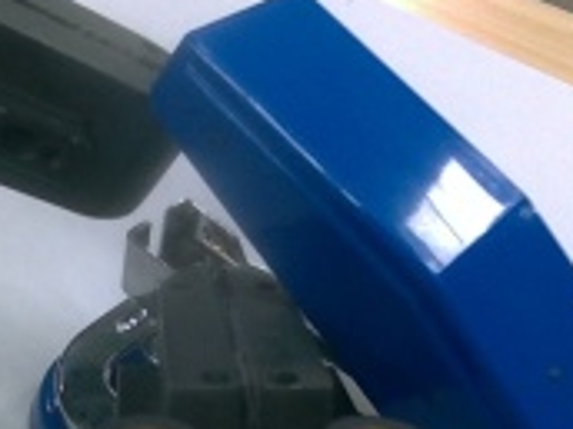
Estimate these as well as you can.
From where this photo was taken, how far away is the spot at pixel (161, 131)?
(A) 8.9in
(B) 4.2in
B
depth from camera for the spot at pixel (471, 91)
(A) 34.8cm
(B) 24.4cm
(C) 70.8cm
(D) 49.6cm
B
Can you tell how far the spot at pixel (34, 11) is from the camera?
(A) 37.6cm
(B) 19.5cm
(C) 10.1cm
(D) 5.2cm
C
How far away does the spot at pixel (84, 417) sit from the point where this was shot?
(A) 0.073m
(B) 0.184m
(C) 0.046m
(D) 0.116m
D
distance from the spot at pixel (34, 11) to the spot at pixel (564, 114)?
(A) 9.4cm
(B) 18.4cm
B
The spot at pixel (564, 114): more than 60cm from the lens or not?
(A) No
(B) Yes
A
